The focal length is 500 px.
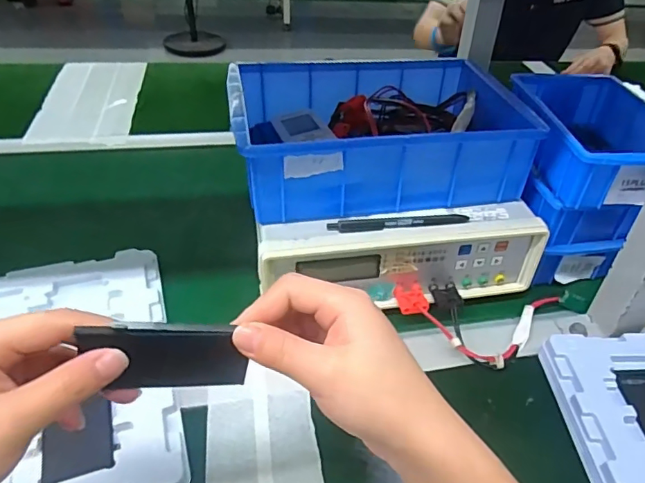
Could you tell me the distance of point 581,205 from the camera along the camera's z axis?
18.31 inches

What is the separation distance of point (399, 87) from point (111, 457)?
482 millimetres

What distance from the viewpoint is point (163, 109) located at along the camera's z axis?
861 mm

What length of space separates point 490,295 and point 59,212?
0.518 metres

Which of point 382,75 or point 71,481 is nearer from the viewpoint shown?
point 71,481

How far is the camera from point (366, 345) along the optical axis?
242 millimetres

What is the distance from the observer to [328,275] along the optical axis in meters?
0.481

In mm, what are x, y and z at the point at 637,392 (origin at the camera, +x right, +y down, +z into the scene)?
(281, 135, 424)

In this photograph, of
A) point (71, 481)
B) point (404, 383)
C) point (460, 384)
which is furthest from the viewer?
point (460, 384)

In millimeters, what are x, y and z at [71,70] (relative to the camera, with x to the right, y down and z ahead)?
(-457, -315, 960)

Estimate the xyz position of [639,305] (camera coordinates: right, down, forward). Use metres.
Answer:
(0.309, 0.062, 0.463)

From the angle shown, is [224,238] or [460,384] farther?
[224,238]

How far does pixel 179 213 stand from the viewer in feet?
2.171

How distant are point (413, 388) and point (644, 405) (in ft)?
0.991

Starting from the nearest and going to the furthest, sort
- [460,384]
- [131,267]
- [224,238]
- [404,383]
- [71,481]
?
[404,383] → [71,481] → [460,384] → [131,267] → [224,238]

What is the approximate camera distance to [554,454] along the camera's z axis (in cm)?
41.4

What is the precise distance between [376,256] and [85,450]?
11.29 inches

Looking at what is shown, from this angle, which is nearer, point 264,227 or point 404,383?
point 404,383

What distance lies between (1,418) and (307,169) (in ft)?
0.957

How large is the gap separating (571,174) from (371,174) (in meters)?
0.189

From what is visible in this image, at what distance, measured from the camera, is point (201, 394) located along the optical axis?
452 mm

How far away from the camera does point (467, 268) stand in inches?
20.10

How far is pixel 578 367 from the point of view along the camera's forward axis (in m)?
0.443
